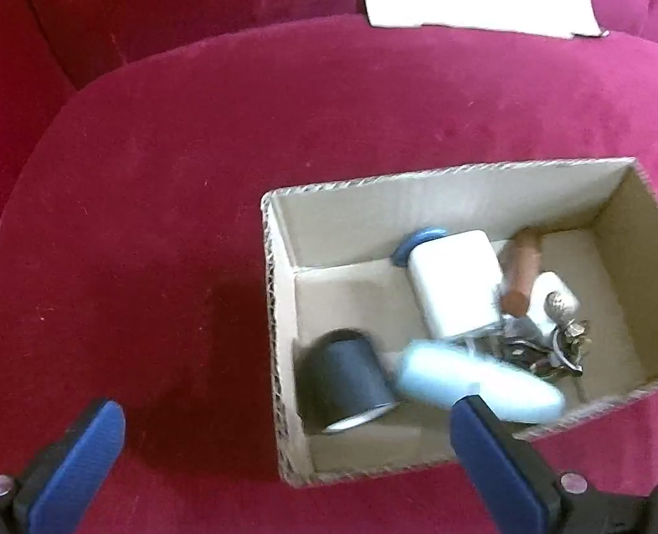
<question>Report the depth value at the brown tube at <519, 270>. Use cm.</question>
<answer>18.1</answer>
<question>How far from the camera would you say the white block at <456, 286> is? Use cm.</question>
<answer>18.4</answer>
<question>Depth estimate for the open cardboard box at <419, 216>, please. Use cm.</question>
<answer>19.5</answer>
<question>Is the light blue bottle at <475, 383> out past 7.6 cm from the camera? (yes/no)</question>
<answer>yes</answer>
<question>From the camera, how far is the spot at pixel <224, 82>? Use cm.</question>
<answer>32.5</answer>
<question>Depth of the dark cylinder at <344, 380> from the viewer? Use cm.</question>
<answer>16.1</answer>
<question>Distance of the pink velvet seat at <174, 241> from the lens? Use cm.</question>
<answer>24.2</answer>
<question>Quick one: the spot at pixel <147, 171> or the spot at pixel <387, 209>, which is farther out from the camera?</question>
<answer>spot at pixel <147, 171></answer>
